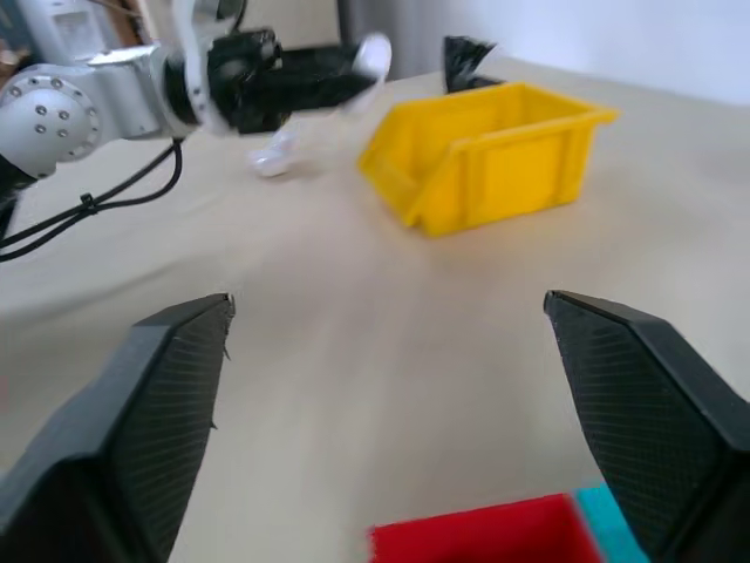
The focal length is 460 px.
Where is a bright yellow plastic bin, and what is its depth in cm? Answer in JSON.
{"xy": [470, 158], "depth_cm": 33.1}
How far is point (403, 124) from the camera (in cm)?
42.1
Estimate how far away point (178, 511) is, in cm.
7.1
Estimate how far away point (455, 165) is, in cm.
33.2
